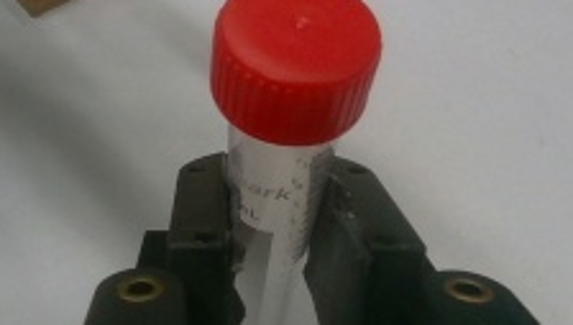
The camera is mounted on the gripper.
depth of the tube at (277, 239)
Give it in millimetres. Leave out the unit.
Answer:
92
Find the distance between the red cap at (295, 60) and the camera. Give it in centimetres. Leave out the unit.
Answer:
6.7
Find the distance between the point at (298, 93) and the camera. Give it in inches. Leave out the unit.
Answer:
2.6
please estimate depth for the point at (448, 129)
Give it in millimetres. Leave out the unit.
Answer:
265
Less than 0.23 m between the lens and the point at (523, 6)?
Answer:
No
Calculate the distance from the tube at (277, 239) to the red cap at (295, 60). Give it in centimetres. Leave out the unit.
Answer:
3.5
